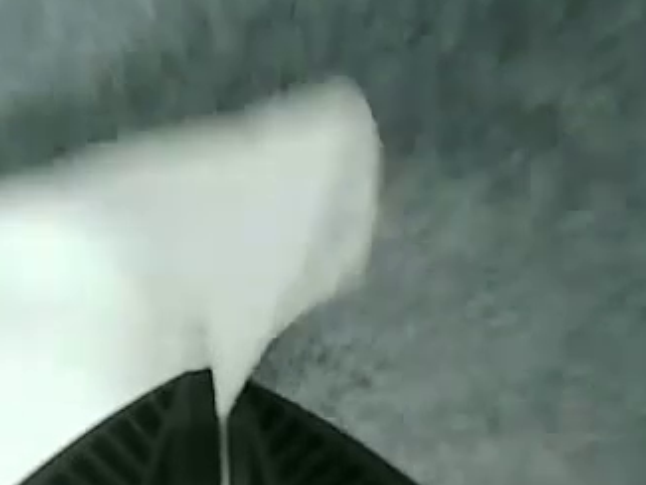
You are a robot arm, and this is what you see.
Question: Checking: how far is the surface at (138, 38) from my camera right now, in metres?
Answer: I'd say 0.170 m.

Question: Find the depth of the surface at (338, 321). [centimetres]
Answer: It's 17.8 cm away.

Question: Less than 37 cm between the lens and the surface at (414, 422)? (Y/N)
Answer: Y

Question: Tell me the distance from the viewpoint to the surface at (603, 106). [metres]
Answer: Estimated at 0.163 m.

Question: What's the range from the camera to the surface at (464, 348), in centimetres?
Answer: Looks like 17.7 cm.

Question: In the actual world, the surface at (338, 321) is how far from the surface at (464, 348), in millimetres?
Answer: About 25 mm, straight-line.

